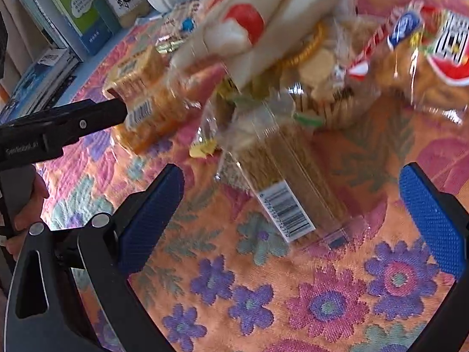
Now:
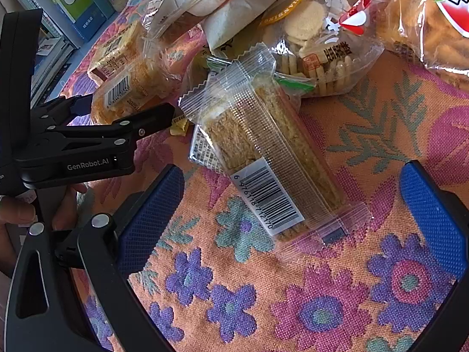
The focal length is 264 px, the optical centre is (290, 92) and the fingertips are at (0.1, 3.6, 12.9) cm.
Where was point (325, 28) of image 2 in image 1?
[333, 74]
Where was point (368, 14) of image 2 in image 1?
[369, 64]
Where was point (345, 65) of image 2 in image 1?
[349, 105]
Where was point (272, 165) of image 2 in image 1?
[291, 186]
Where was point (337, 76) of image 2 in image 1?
[341, 114]
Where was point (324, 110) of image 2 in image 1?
[330, 141]
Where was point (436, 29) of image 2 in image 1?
[425, 76]
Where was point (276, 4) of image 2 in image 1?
[291, 49]
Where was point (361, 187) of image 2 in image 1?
[360, 203]
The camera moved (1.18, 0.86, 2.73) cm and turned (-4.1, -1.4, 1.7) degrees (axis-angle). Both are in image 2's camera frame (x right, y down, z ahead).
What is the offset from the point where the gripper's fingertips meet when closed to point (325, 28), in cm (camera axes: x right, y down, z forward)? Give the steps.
Match in image 1: (333, 74)
Lens distortion: small
Without the rotation = (333, 74) rotated by (4.1, 1.4, -1.7) degrees = (339, 53)
Disparity in y = 53 - 28 = 25 px
Pixels from centre = 53 - 92 = -39 px
Depth = (focal length * move down - pixels from centre * move ahead) / disparity = (264 * 0.86 - (-39) * 2.73) / 25 = (227.04 - (-106.47)) / 25 = 333.51 / 25 = 13.3 cm
Right of the camera = (x - centre x) * depth / focal length = (325 - 290) * 13.3 / 264 = 1.8 cm
Down from the camera = (y - centre y) * depth / focal length = (28 - 92) * 13.3 / 264 = -3.2 cm
From the fingertips = (right, down, depth) - fingertips = (1.8, -3.2, 13.3) - (0.1, 3.6, 12.9) = (1.7, -6.8, 0.4) cm
Between the fingers? no
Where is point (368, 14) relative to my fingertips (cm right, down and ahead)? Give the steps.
Match in image 1: (369, 64)
Lens distortion: too large to triangulate
Depth by eye ≈ 11.3 cm
Right of the camera ≈ 3.6 cm
Down from the camera ≈ -3.6 cm
From the fingertips = (right, down, depth) - fingertips = (3.6, -3.6, 11.3) - (0.1, 3.6, 12.9) = (3.5, -7.2, -1.6) cm
Between the fingers? no
